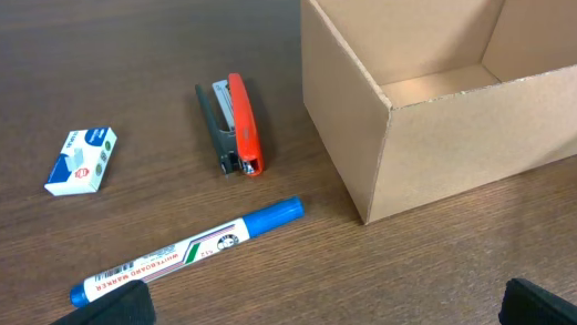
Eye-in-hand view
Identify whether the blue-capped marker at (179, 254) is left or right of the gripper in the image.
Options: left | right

left

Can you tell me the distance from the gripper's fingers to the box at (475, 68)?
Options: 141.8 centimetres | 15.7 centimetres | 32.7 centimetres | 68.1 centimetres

32.7 centimetres

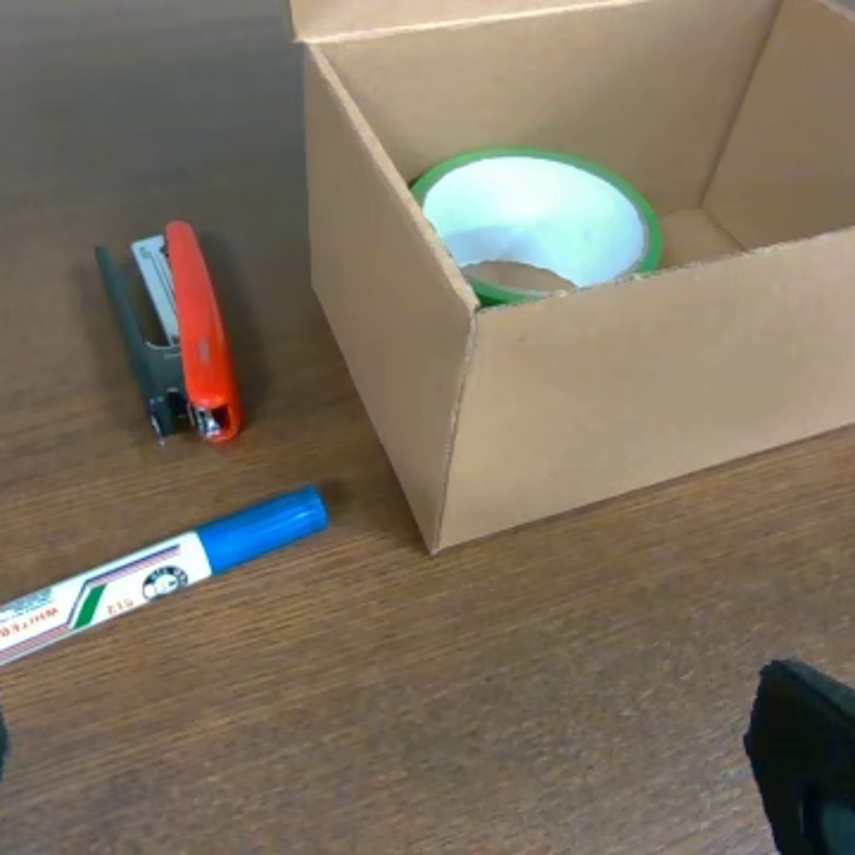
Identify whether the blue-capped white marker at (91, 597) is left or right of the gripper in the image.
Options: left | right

left

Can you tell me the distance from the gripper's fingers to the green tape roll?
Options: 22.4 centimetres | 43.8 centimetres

22.4 centimetres

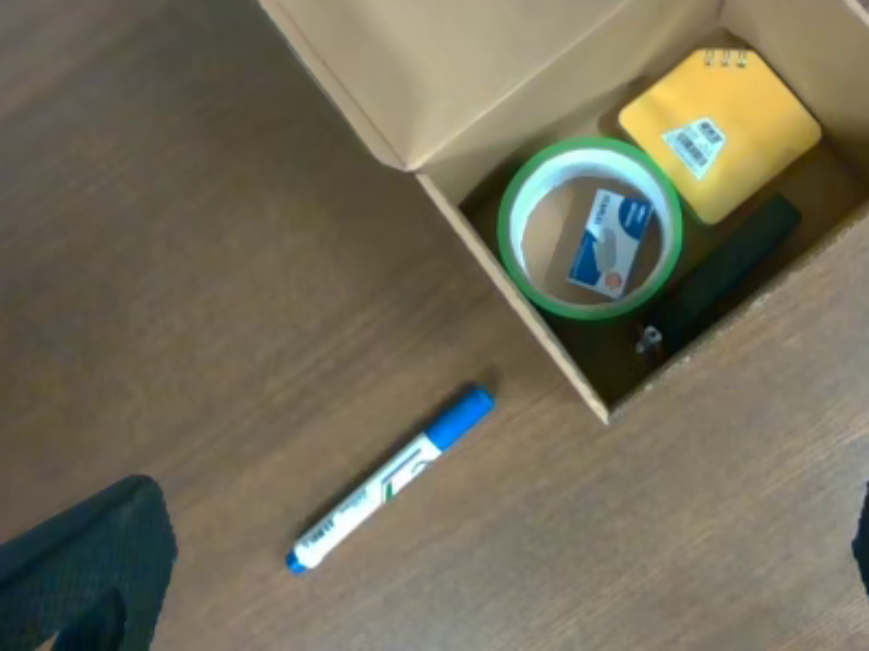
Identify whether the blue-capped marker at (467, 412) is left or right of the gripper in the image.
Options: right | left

left

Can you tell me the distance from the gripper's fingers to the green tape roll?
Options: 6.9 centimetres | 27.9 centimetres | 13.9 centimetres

27.9 centimetres

